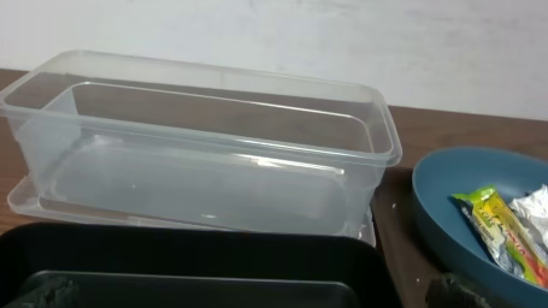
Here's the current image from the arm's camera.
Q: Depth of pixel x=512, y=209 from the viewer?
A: 0.380 metres
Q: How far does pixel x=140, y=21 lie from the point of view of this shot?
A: 0.540 metres
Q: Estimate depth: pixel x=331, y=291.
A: 0.300 metres
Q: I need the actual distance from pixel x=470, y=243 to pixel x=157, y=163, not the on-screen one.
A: 0.285 metres
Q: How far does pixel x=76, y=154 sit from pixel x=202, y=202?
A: 0.111 metres
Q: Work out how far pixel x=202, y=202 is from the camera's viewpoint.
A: 0.330 metres
